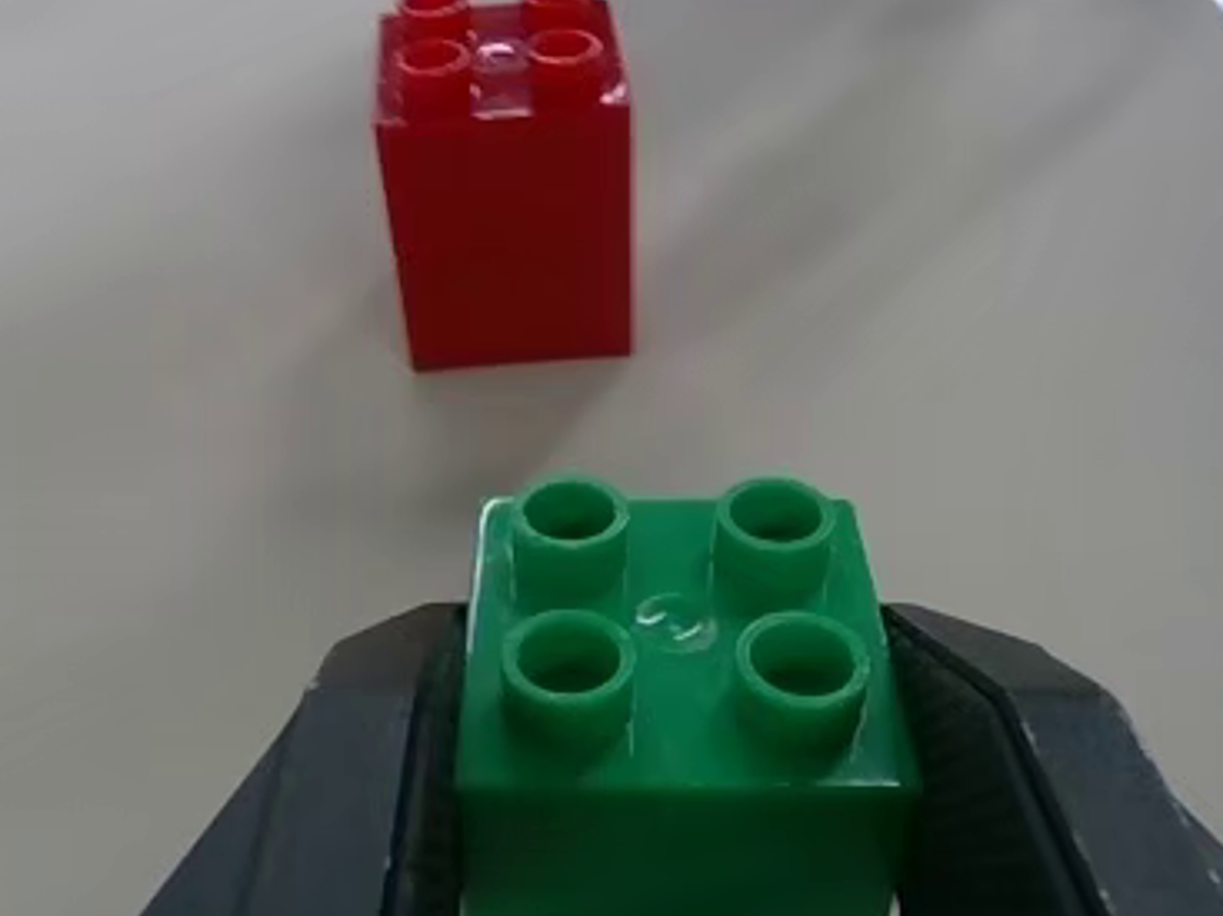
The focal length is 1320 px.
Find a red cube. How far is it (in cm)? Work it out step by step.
Pixel: (504, 111)
Endpoints: (495, 5), (522, 361)
Size in the image = sqrt((522 - 495)^2 + (361 - 5)^2) = 357 px
Physical size ≈ 4.9 cm
Distance = focal length * physical size / size in the image = 1320 * 4.9 / 357 = 18.1 cm
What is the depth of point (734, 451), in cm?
17.5
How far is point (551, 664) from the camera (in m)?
0.093
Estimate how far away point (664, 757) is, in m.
0.088
